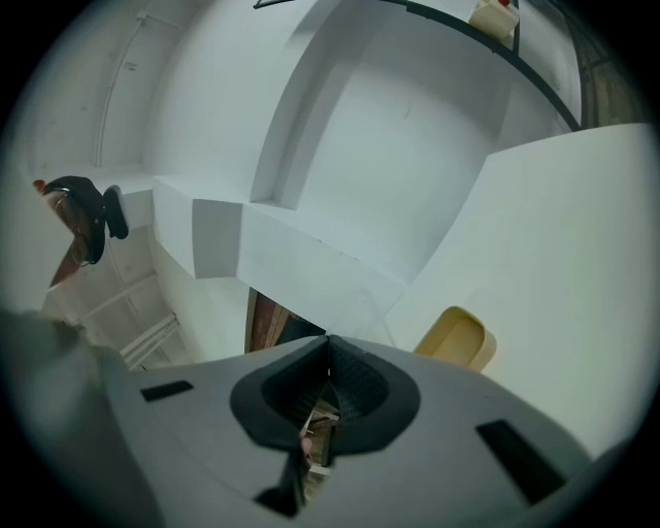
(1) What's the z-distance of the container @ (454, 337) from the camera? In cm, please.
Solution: 21.9
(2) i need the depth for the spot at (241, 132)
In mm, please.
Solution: 471
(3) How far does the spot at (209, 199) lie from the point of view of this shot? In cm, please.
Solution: 48.6
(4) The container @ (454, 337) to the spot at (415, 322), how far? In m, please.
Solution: 0.154
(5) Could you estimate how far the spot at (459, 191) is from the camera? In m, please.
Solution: 0.479
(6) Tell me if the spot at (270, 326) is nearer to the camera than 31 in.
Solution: No.
